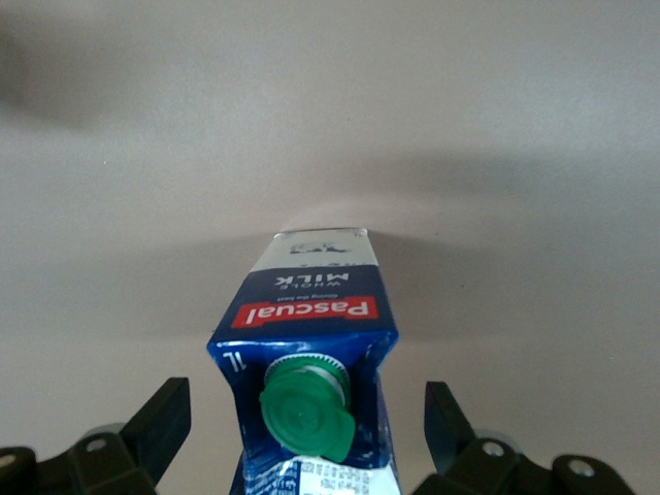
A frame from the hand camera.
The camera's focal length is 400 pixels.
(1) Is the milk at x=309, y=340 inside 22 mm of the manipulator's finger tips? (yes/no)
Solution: no
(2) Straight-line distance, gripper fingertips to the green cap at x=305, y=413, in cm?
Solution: My estimate: 3.2 cm.
